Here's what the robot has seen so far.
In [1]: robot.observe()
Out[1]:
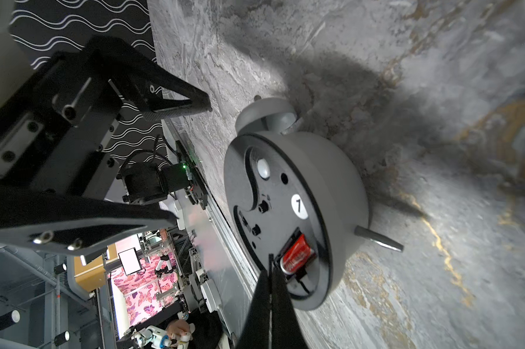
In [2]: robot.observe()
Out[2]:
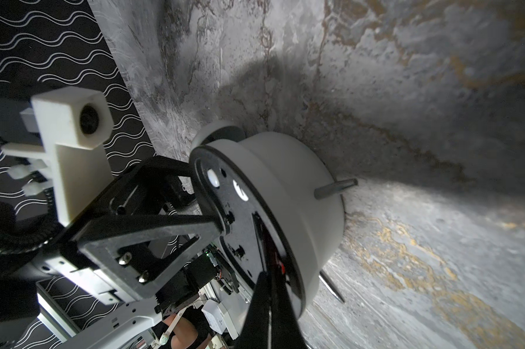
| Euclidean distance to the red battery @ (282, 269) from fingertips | 1.2 centimeters. |
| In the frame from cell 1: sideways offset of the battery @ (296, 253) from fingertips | Right 1.4 centimeters. |
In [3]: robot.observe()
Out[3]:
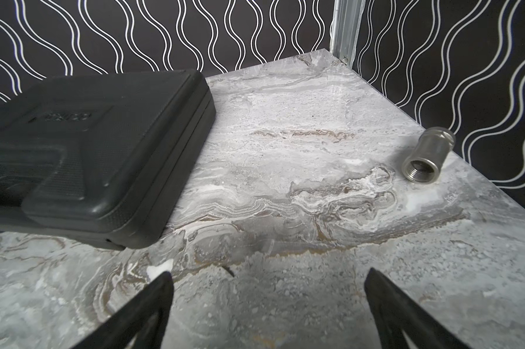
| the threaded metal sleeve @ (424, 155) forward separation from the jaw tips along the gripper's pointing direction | 9.1 centimeters. |
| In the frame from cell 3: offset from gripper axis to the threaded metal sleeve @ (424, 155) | Right 12.7 centimeters / up 2.6 centimeters. |
